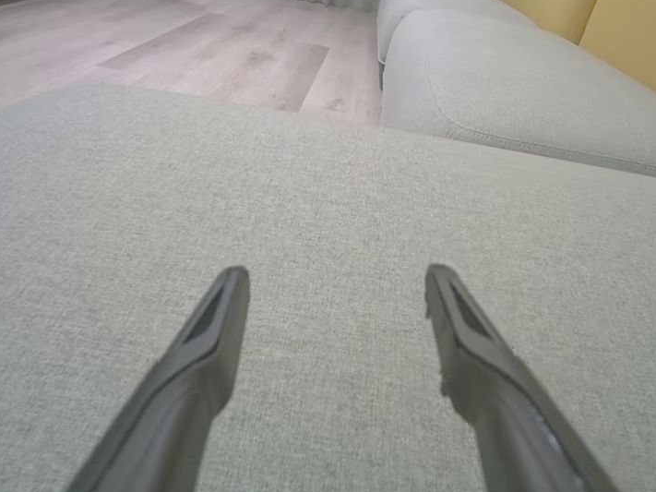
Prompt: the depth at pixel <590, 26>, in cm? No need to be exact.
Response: 142 centimetres

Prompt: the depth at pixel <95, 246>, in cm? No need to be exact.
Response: 24 centimetres

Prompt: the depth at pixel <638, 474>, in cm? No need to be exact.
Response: 18 centimetres

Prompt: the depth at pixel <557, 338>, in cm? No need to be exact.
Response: 23 centimetres

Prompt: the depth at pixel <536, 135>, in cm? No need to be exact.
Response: 61 centimetres

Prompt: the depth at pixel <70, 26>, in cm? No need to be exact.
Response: 189 centimetres

